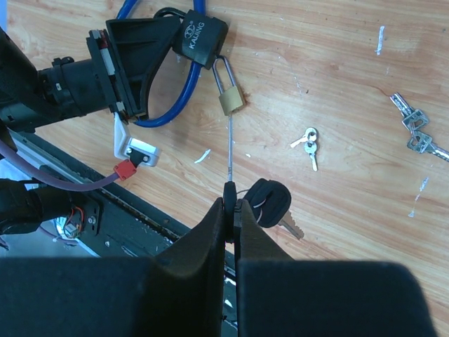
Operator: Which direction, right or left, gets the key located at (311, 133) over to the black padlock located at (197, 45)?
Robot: left
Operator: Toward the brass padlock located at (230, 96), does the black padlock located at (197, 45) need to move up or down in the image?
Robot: down
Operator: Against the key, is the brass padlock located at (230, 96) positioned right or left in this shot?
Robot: left
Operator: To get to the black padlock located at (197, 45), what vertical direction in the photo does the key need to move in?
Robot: up
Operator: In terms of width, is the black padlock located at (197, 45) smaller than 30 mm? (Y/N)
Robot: N
